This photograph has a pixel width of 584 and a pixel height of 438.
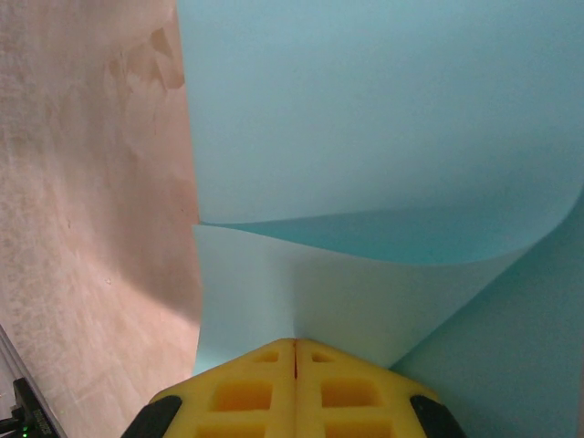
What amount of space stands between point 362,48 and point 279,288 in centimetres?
6.0

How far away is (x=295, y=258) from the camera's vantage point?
3.55 inches

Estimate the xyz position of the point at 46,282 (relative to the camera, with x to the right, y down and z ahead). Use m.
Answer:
(-0.188, 0.046, 0.272)

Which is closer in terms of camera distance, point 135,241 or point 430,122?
point 430,122

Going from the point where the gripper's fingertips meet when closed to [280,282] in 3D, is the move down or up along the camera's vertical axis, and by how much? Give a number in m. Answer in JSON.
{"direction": "up", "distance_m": 0.020}

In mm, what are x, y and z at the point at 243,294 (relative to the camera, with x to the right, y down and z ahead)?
(-15, 21, 107)

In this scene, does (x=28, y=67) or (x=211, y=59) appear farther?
(x=28, y=67)

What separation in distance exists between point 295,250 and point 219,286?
3.7 centimetres

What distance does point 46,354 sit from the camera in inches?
12.29

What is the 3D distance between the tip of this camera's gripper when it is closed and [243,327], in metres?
0.022

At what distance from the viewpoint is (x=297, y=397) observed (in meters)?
0.064

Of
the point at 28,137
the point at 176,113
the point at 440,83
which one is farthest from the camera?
the point at 28,137

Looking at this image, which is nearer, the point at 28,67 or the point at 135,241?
the point at 135,241

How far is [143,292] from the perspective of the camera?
15.5 cm

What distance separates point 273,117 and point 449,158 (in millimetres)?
44

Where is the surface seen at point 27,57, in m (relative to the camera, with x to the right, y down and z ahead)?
(-0.165, -0.103, 0.221)

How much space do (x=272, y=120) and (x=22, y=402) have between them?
465 mm

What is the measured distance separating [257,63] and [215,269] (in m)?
0.063

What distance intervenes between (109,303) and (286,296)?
134mm

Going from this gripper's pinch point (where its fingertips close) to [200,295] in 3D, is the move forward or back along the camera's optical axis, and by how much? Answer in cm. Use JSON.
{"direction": "forward", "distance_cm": 3.1}

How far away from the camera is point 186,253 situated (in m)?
0.126

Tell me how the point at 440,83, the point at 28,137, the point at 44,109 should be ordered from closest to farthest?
the point at 440,83
the point at 44,109
the point at 28,137

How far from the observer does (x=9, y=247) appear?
0.356 meters

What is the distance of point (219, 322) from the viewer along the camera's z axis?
4.65 inches

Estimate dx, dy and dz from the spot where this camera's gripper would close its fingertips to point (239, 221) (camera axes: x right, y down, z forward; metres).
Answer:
(-0.016, -0.036, 0.010)

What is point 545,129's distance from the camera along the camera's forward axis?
0.052m

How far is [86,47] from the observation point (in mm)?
159
